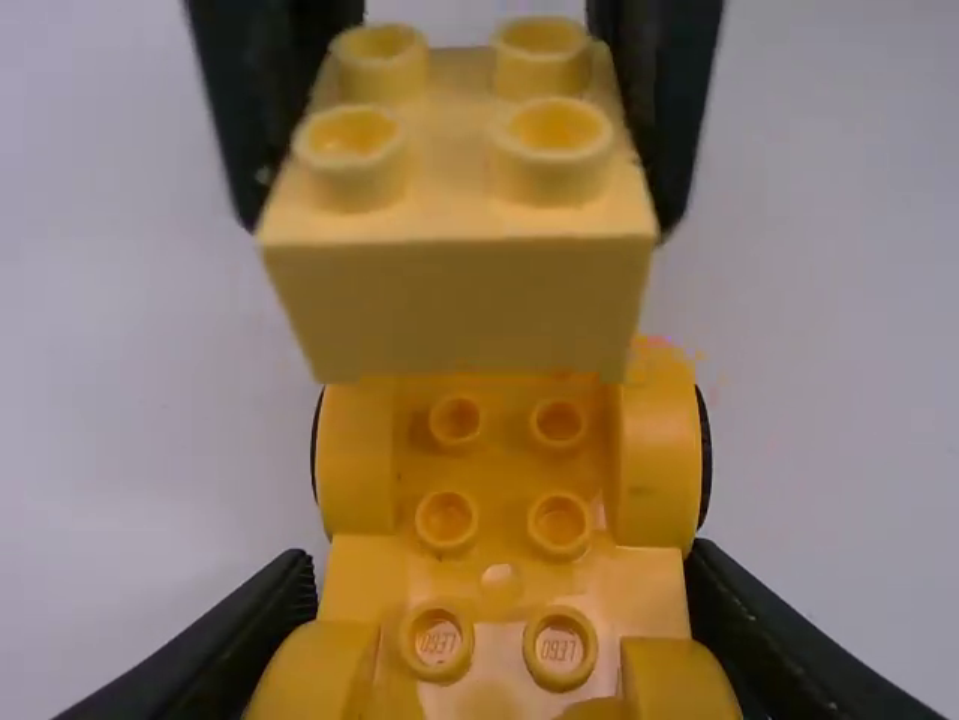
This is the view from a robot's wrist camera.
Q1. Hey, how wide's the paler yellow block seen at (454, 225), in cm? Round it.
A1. 3 cm

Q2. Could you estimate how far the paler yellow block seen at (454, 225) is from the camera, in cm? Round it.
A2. 5 cm

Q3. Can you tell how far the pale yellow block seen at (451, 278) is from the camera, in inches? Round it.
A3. 2 in

